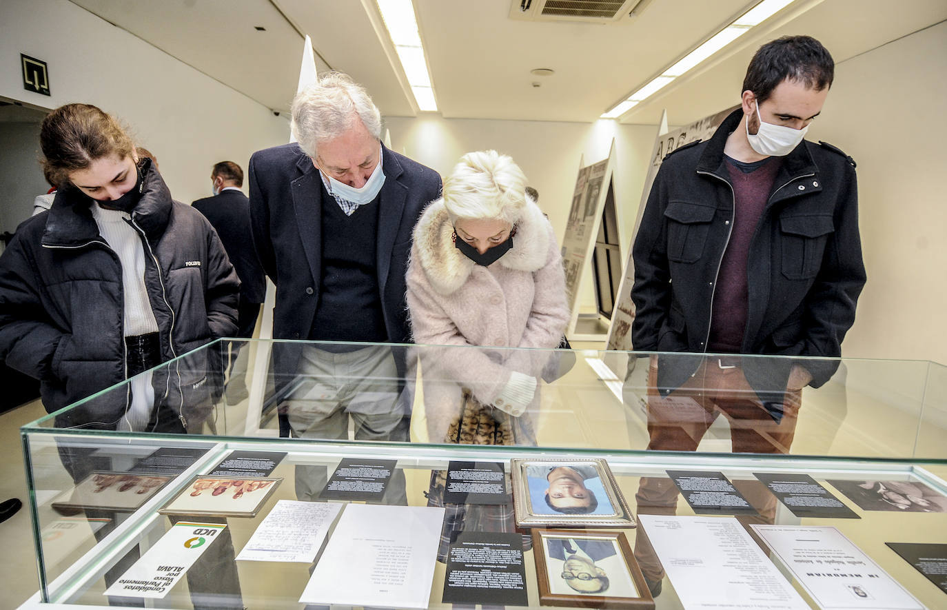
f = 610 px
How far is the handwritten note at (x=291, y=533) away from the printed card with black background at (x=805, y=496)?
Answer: Roughly 91.5 centimeters.
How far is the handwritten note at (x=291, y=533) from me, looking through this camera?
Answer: Maybe 102.3 centimeters.
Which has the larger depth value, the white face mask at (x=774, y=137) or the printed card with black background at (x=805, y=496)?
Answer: The white face mask, it's more distant.
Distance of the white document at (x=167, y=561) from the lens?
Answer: Close to 96.9 centimeters.
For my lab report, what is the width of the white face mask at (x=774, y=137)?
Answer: I'd estimate 14.3 centimeters.
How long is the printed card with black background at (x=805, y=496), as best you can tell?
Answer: It's about 21.2 centimeters long.
